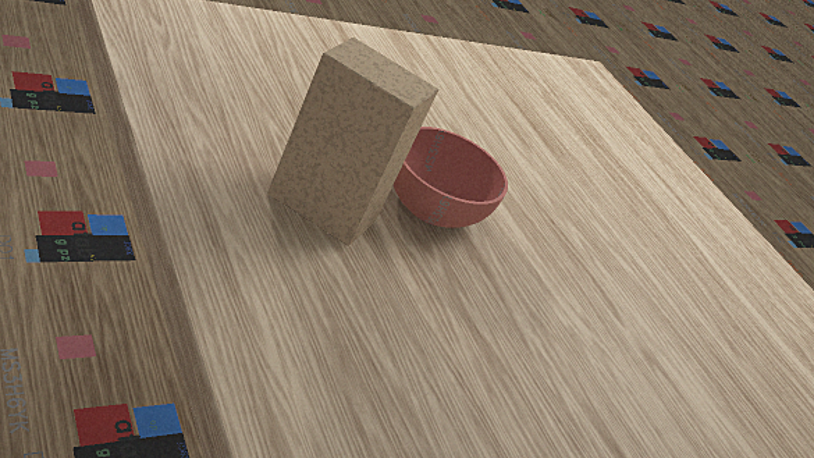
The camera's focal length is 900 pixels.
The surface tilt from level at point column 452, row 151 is 79°.
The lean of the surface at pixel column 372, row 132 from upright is 0°.
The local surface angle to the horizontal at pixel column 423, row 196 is 83°.
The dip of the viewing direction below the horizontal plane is 35°.
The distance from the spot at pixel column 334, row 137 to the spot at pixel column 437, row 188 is 15.0 centimetres.
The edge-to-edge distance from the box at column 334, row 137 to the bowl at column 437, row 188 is 1.7 centimetres.
